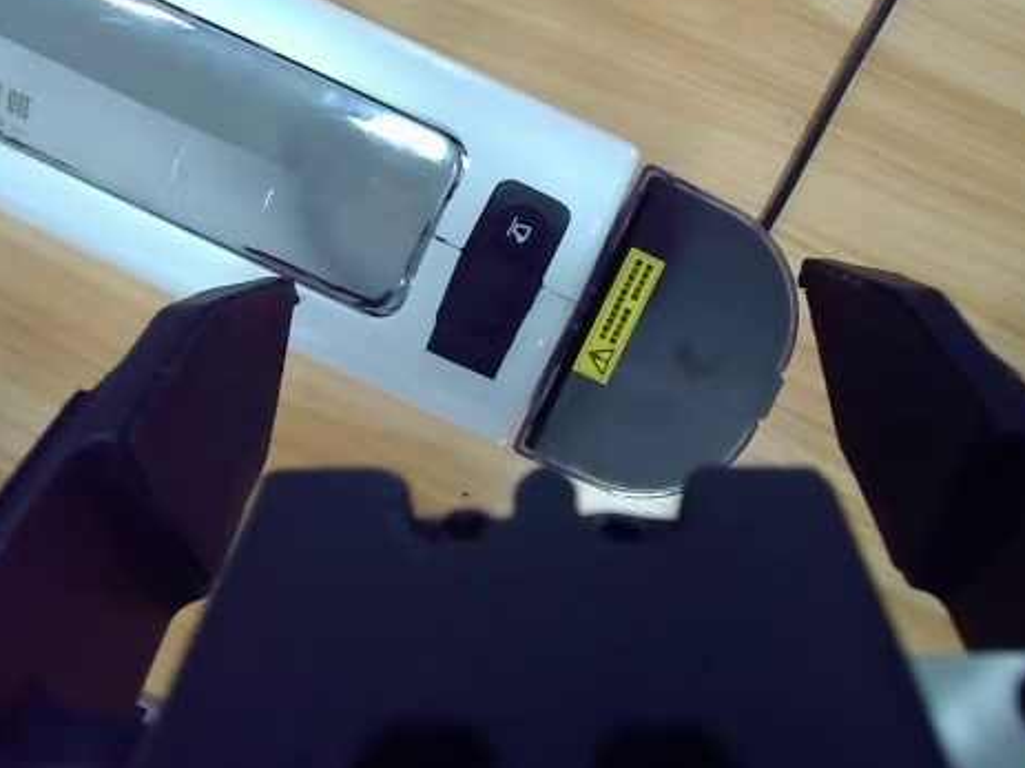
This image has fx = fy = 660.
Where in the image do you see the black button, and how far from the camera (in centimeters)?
(499, 273), 16 centimetres
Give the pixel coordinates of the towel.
Can't see any towel
